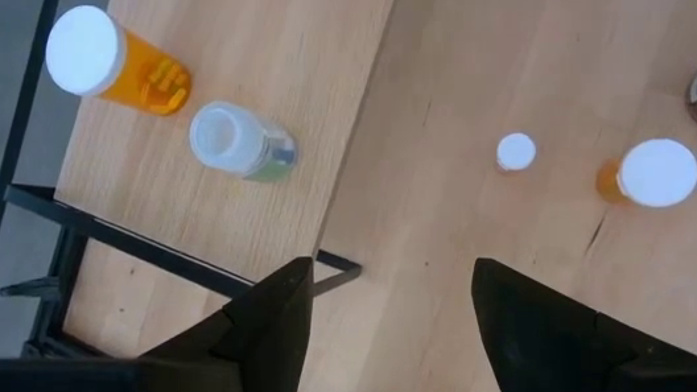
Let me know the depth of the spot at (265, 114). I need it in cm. 26.4 cm
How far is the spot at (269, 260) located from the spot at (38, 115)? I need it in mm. 1531 mm
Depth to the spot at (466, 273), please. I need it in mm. 371 mm
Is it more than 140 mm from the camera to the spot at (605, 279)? yes
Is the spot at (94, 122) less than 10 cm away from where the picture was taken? no
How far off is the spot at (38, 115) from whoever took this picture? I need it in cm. 140.4 cm
